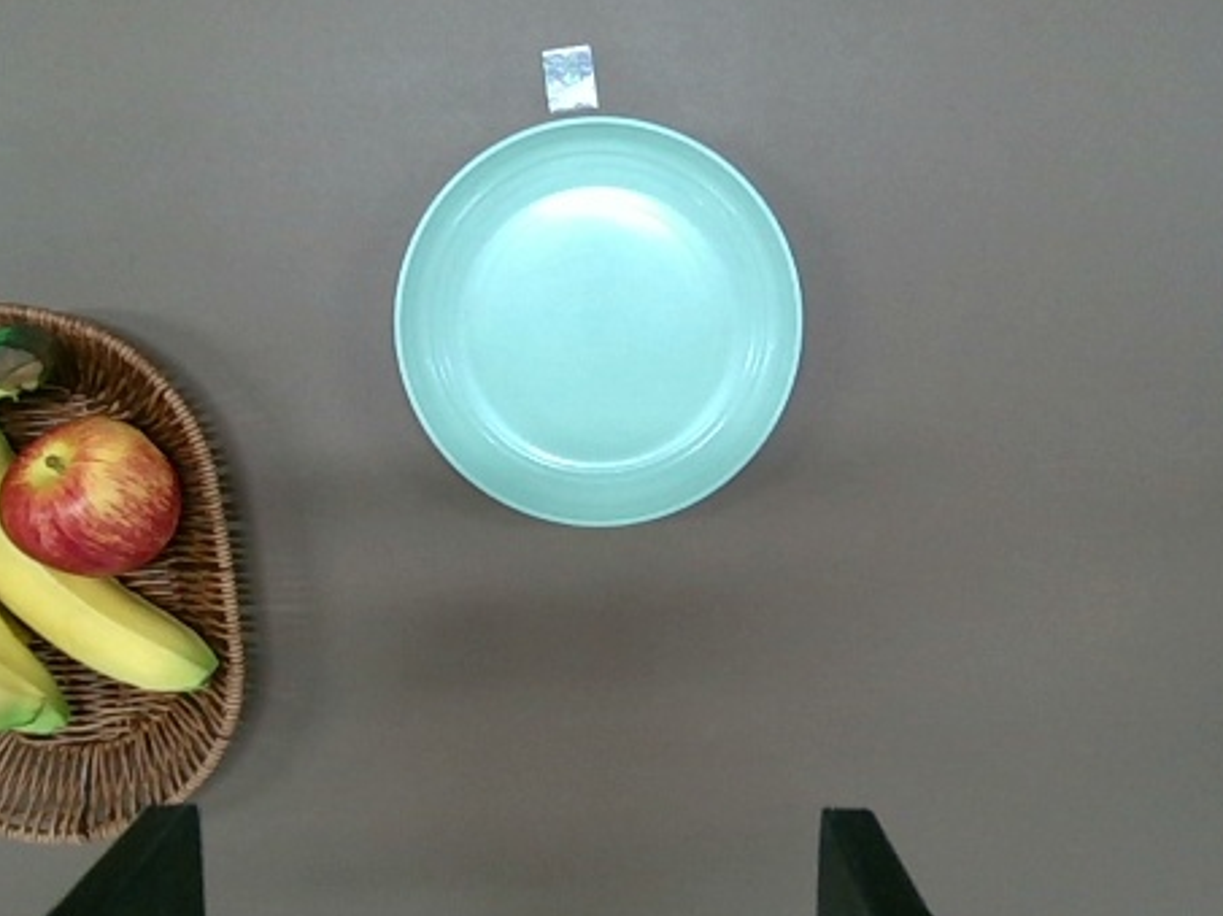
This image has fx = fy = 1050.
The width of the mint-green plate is 7.7 inches.
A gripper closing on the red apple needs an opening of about 3.1 inches.
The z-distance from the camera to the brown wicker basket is 22.1 inches.
